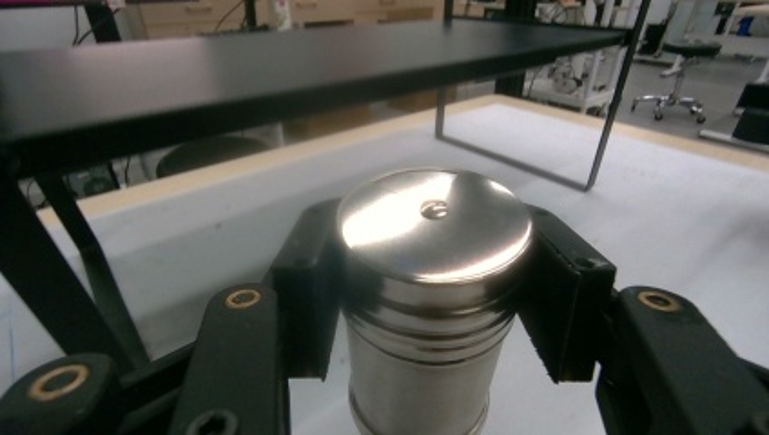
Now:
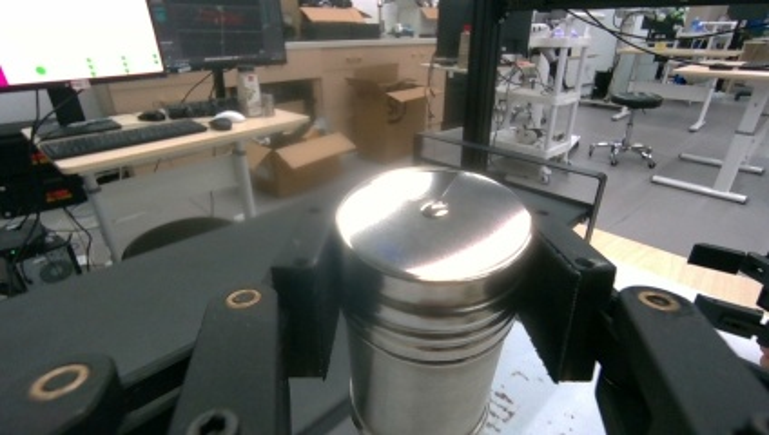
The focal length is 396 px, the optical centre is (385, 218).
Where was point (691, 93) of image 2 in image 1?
[756, 47]
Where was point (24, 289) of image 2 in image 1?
[69, 200]
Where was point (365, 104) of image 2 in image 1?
hidden
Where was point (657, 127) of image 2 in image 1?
[711, 84]
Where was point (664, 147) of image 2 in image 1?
[717, 103]
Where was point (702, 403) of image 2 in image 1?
on the gripper
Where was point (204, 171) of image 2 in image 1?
hidden
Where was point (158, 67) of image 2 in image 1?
out of view
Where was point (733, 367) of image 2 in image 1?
on the gripper
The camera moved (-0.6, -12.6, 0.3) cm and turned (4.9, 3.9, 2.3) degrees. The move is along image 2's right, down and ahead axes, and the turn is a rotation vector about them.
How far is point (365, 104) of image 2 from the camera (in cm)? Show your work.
In image 1: hidden, so can't triangulate
Depth ≈ 279.3 cm
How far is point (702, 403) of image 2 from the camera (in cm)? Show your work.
In image 1: it moves with the camera, so can't triangulate
Depth ≈ 4.7 cm
